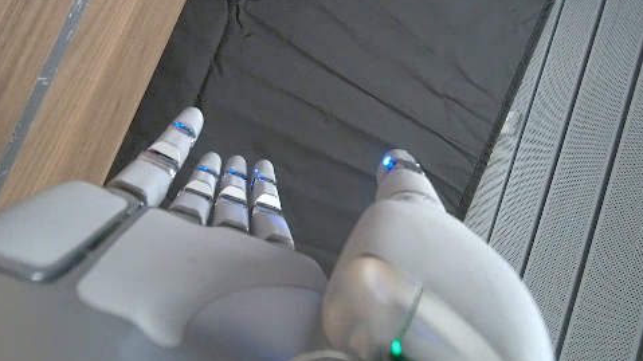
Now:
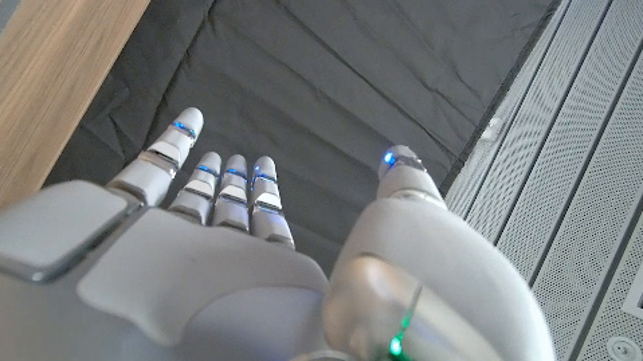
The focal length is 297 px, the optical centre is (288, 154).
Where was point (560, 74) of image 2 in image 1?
[571, 58]
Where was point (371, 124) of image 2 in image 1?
[385, 138]
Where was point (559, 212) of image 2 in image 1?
[594, 204]
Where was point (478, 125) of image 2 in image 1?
[494, 124]
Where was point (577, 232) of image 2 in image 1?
[620, 219]
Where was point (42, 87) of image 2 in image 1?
[70, 158]
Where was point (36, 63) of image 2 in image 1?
[65, 138]
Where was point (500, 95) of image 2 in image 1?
[512, 90]
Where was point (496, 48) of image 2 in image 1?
[500, 45]
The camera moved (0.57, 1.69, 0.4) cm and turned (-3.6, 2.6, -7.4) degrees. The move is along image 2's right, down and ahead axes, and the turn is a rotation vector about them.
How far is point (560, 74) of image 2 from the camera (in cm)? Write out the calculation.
Match in image 1: (571, 58)
Lens distortion: small, but non-square pixels can throw off triangulation
Depth by eye ≈ 128.2 cm
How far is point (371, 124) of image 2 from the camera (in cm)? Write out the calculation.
Match in image 1: (385, 138)
Lens distortion: small
Corrected for the turn = (385, 138) rotated by (3.6, -2.6, 7.4) degrees = (373, 131)
Parallax in y = 131 - 124 = 7 px, too small to triangulate
Depth by eye ≈ 74.7 cm
